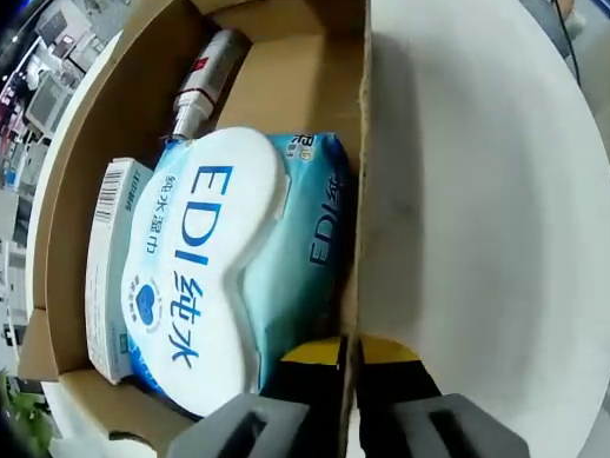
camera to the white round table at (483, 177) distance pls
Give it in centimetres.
It's 11.5 centimetres away.

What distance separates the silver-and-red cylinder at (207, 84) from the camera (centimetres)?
15.7 centimetres, roughly.

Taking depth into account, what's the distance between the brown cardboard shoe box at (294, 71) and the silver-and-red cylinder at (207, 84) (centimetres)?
That's roughly 6.8 centimetres.

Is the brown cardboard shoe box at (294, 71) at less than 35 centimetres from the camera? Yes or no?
Yes

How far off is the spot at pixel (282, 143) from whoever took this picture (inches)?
Roughly 3.6 inches.

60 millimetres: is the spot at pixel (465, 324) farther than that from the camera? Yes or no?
Yes

